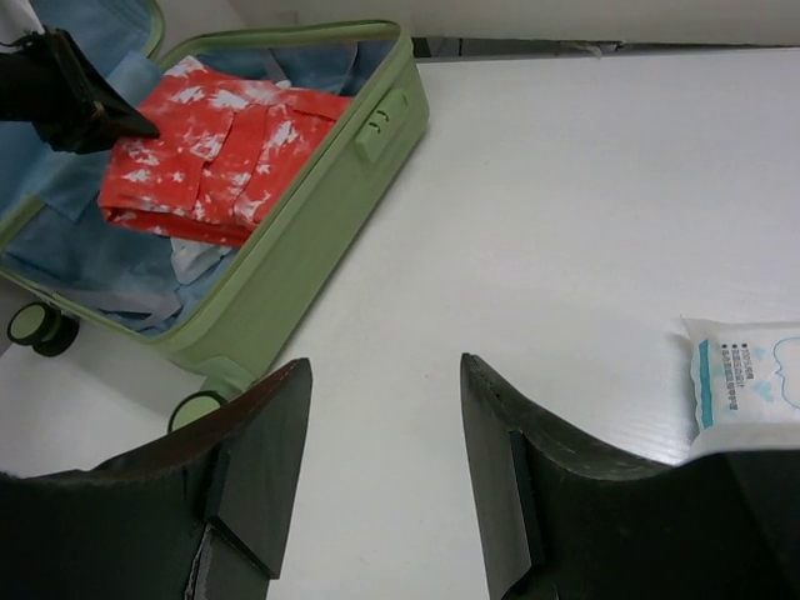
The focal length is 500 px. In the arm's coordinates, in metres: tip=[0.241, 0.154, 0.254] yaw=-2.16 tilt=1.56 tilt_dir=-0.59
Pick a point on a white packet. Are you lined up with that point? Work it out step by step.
White packet: at (744, 381)
Going straight down, the gripper lands at: (516, 546)
Offset right in the picture ≈ 0.152 m
Offset up in the picture ≈ 0.066 m
Picture right, in the arm's axes = (cos(yaw), sin(yaw)) = (cos(-2.16), sin(-2.16)) = (-0.556, -0.831)
Picture up, in the arm's axes = (-sin(yaw), cos(yaw)) = (0.831, -0.556)
Move = offset right × picture right + offset up × picture up = 0.152 × (-0.556, -0.831) + 0.066 × (0.831, -0.556) = (-0.030, -0.163) m
Target = tip + move = (0.241, 0.154) + (-0.030, -0.163) = (0.211, -0.009) m
Distance to move = √((-0.030)² + (-0.163)²) = 0.166 m
Lined up (within 0.02 m)? 0.166 ≥ 0.02, so no
